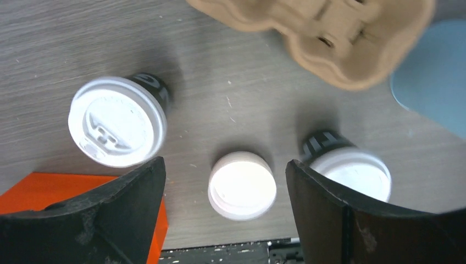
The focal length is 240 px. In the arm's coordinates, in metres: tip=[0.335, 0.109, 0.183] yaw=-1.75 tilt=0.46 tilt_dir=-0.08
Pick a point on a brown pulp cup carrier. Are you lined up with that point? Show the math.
Brown pulp cup carrier: at (350, 38)
Spot straight below the gripper: (233, 94)
Gap right in the picture ≈ 0.121 m
Gap up in the picture ≈ 0.070 m
Picture right, in the arm's axes = (cos(yaw), sin(yaw)) = (cos(-1.75), sin(-1.75)) = (-0.178, -0.984)
Picture up, in the arm's axes = (-sin(yaw), cos(yaw)) = (0.984, -0.178)
Move = gap right × picture right + gap up × picture up = 0.121 × (-0.178, -0.984) + 0.070 × (0.984, -0.178) = (0.047, -0.132) m
New position = tip + move = (0.335, 0.109) + (0.047, -0.132) = (0.382, -0.023) m
Distance to move = √(0.047² + (-0.132)²) = 0.140 m
Lined up (within 0.02 m)? 0.140 ≥ 0.02, so no
